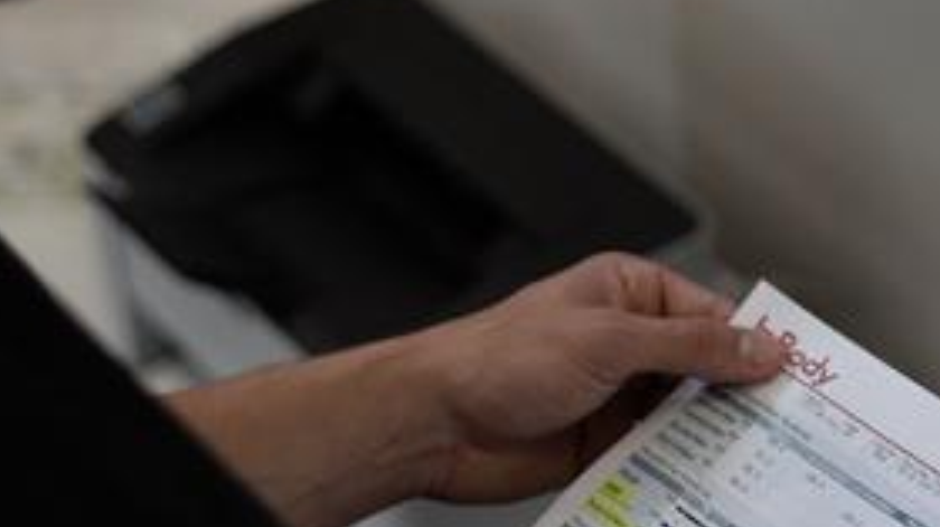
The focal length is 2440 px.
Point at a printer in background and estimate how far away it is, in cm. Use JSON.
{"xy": [364, 223], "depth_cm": 154.8}
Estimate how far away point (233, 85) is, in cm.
154.2
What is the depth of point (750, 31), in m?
1.48
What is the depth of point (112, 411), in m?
0.72
